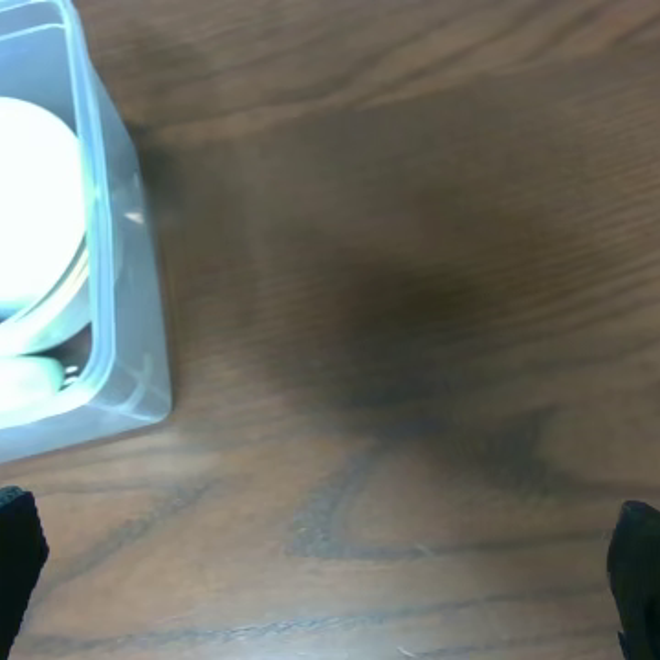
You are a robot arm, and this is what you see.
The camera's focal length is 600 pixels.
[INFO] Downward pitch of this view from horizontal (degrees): 71°
